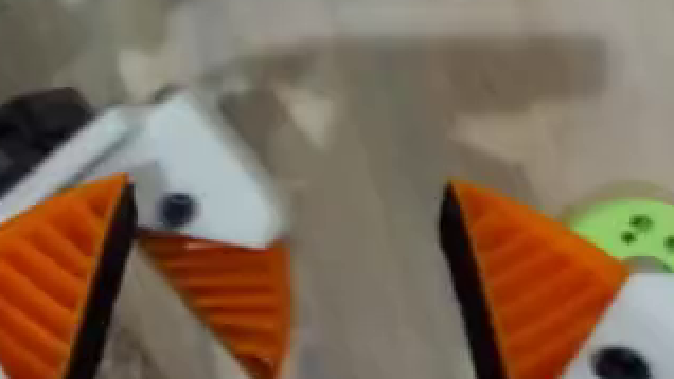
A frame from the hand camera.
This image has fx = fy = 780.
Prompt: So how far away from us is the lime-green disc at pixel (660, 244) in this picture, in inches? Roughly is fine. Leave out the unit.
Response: 15

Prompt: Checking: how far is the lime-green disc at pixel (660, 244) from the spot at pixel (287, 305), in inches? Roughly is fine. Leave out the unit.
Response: 9

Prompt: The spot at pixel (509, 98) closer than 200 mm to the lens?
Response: No.

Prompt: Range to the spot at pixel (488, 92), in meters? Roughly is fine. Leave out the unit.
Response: 0.39

